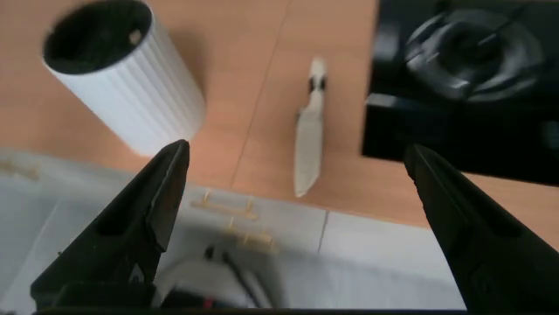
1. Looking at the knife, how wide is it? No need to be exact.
~41 mm.
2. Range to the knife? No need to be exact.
~463 mm.
